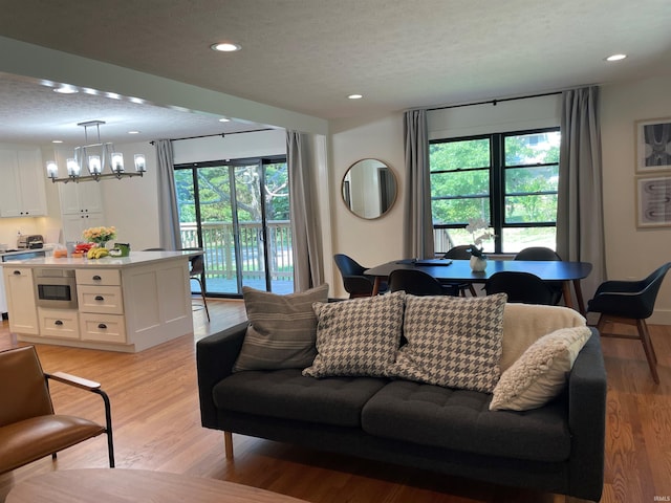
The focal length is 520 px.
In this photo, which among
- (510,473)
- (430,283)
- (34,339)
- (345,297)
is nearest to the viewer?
(510,473)

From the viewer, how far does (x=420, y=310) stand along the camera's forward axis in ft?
9.02

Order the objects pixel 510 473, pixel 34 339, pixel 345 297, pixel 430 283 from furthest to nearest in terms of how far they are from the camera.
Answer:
1. pixel 345 297
2. pixel 34 339
3. pixel 430 283
4. pixel 510 473

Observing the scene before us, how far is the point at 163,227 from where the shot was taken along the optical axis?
7.61 meters

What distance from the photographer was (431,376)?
8.39 ft

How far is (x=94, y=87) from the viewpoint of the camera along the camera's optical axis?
3504mm

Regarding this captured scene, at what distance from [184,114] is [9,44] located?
253 cm

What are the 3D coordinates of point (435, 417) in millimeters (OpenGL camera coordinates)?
(423, -702, -2197)

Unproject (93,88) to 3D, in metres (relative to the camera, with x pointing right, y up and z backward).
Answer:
(-1.63, 1.10, -3.51)

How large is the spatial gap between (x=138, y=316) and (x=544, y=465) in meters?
3.99

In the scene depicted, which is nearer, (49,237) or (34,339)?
(34,339)

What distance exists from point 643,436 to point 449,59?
2.78 meters

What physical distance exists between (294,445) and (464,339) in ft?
3.71

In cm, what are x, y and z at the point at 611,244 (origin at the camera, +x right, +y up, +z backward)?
(278, 7, -523)

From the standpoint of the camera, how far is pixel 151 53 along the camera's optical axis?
340 cm

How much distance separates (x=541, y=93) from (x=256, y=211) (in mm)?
3957

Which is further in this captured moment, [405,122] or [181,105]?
[405,122]

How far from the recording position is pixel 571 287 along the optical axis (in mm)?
5234

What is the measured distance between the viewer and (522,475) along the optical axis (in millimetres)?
2086

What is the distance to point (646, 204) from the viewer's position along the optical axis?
16.7 feet

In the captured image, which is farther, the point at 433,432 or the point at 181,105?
the point at 181,105

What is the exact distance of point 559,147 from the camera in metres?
5.36

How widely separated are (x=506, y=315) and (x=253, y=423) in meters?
1.41
